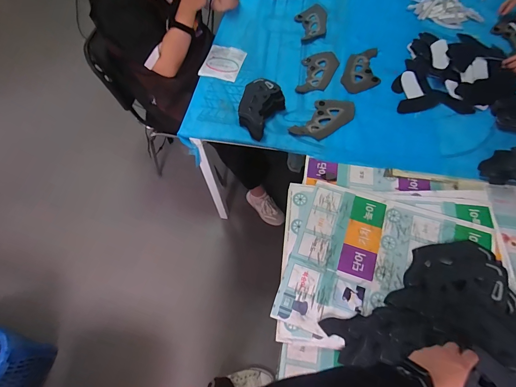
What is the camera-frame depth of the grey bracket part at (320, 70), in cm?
103.0
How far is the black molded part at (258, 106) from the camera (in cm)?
94.0
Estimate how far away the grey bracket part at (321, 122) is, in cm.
92.8
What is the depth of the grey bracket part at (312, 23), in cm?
116.3
